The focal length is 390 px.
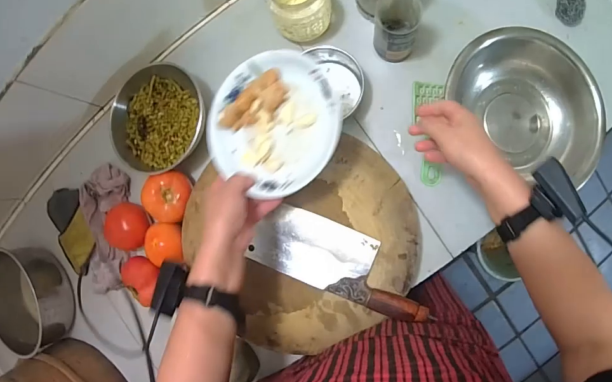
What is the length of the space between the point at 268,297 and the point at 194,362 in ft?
0.788

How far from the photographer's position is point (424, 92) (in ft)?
1.984

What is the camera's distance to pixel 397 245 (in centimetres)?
56.8

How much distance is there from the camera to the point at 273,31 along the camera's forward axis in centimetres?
70.0

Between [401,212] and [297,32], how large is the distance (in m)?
0.324

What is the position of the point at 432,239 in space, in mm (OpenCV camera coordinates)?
(206, 80, 618)

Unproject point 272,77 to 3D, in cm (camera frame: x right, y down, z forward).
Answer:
(-4.7, -15.2, 51.0)

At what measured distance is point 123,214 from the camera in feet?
2.092

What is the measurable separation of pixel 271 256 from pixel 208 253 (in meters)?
0.182

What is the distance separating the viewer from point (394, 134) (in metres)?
0.636

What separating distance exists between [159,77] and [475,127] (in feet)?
1.781

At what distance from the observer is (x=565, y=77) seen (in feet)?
1.699

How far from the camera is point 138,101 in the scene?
651 millimetres

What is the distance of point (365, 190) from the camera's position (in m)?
0.577

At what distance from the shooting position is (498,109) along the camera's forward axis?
60.4cm

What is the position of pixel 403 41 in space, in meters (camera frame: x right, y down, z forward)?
(0.143, -0.225, 0.543)

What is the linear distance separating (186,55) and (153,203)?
0.299 m

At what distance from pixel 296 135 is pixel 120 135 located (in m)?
0.355
